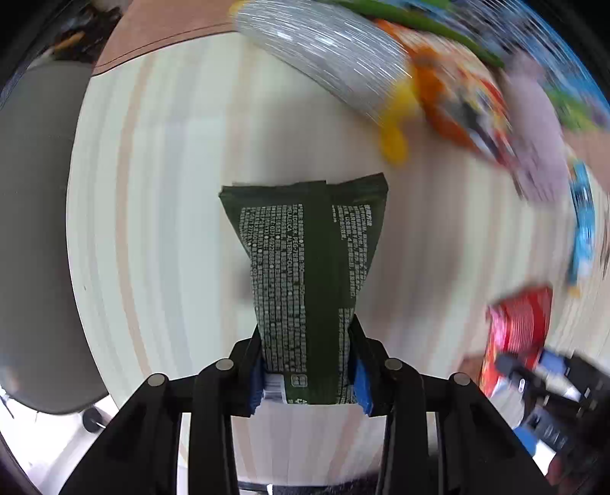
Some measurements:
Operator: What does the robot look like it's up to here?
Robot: Picking up items from a striped surface.
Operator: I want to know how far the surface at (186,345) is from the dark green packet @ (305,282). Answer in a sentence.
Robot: The distance separating the surface at (186,345) and the dark green packet @ (305,282) is roughly 11.5 centimeters.
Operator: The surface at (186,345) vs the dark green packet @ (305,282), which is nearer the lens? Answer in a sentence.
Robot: In the depth comparison of the surface at (186,345) and the dark green packet @ (305,282), the closer one is the dark green packet @ (305,282).
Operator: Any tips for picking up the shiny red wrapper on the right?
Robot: Pinch gently, avoid crushing it.
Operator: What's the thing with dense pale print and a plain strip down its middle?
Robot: It's a dark green sealed packet, seen from the back.
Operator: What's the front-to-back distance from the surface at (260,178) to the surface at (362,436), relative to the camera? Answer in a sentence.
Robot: From the viewpoint, the surface at (362,436) is farther than the surface at (260,178) by approximately 4.7 centimeters.
